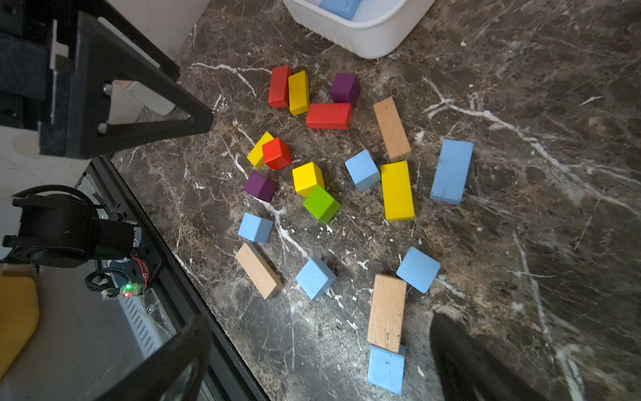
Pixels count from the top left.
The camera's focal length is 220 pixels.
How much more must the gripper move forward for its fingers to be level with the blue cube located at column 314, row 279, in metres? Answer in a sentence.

Moving straight along its axis, the tool tip reaches the level of the blue cube located at column 314, row 279 after 0.122 metres.

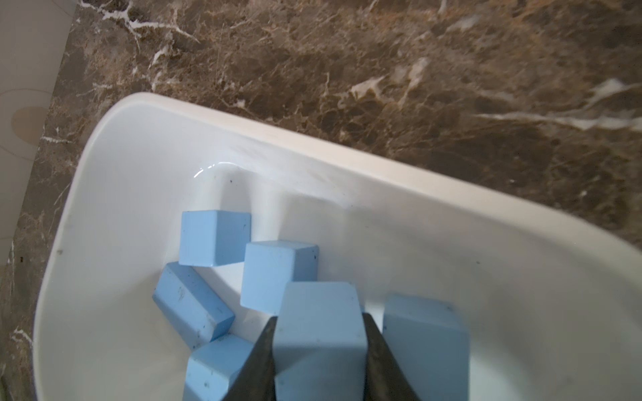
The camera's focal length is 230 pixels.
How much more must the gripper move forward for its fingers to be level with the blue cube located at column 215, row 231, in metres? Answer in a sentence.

Moving straight along its axis, the tool tip reaches the level of the blue cube located at column 215, row 231 after 0.044 metres.

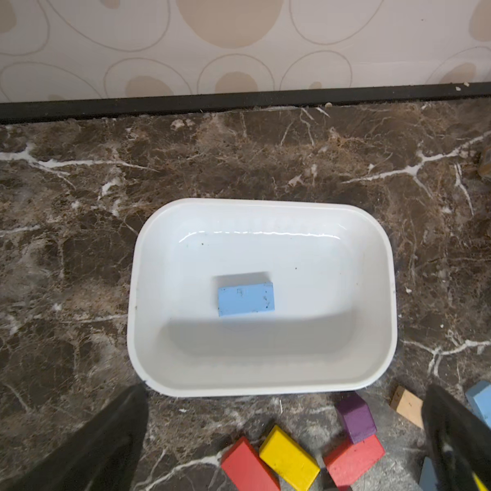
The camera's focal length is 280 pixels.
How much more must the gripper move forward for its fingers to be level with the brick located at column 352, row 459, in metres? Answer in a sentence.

Moving straight along its axis, the tool tip reaches the level of the brick located at column 352, row 459 after 0.098 metres.

